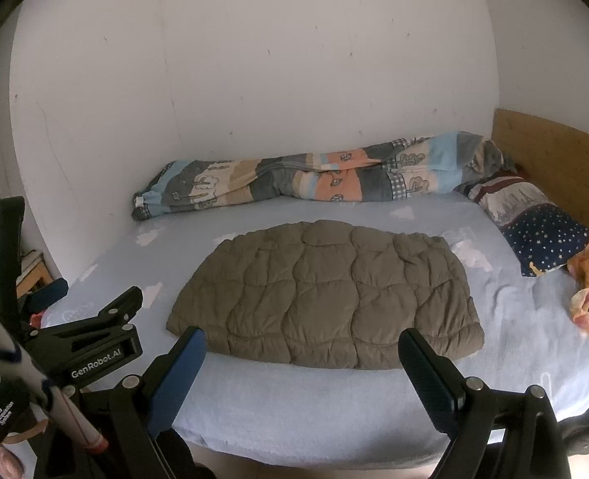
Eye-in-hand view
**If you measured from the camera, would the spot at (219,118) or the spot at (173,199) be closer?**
spot at (173,199)

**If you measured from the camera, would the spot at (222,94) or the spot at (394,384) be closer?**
spot at (394,384)

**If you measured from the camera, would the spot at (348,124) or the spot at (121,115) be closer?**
spot at (121,115)

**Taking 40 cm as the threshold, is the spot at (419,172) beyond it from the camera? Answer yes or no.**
Yes

